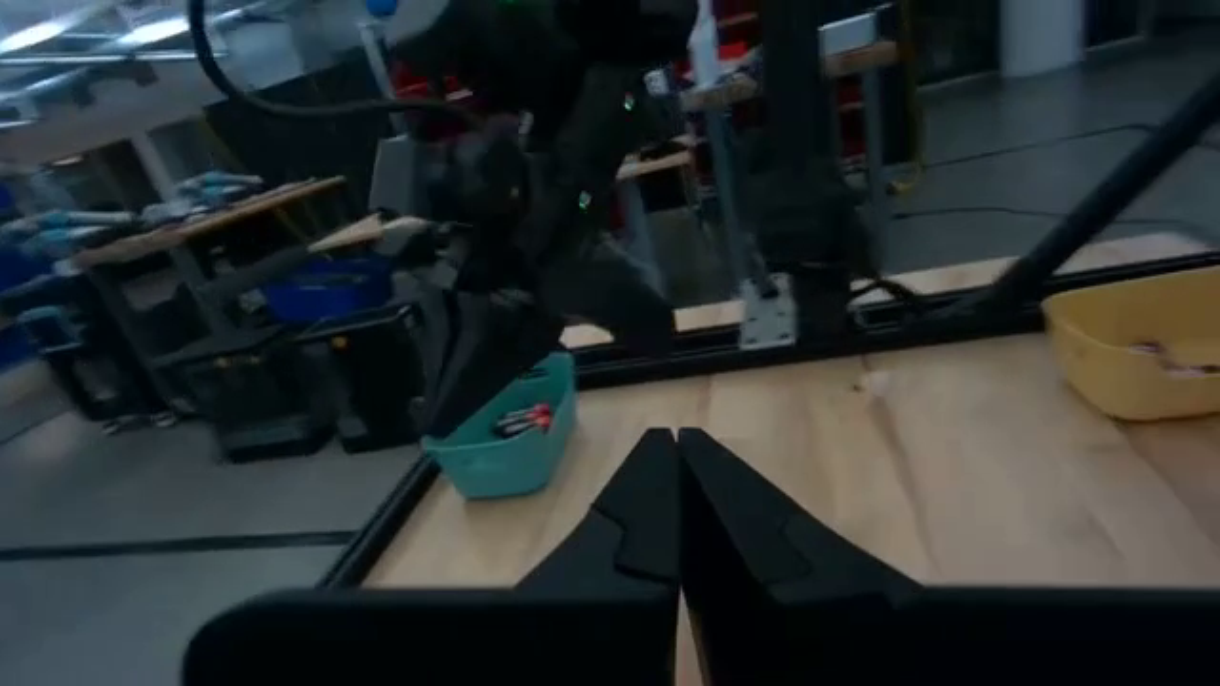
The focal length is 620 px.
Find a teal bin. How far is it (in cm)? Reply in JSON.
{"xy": [498, 467], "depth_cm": 49.3}
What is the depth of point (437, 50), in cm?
26.4
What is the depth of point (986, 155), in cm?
389.9
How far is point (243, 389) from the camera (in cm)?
262.5
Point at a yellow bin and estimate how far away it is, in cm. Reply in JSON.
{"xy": [1133, 330], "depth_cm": 46.5}
